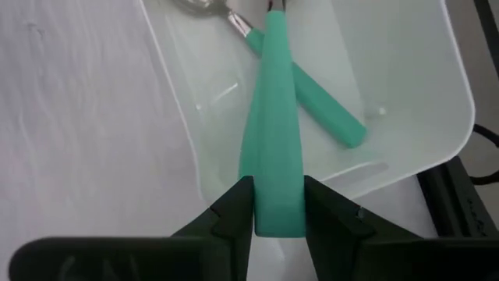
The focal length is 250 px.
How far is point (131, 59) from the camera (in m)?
0.184
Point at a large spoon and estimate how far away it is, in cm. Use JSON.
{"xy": [323, 106], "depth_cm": 18.4}
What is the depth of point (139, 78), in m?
0.185
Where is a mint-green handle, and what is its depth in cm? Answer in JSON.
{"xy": [279, 193], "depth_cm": 9.3}
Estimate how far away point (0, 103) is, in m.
0.175
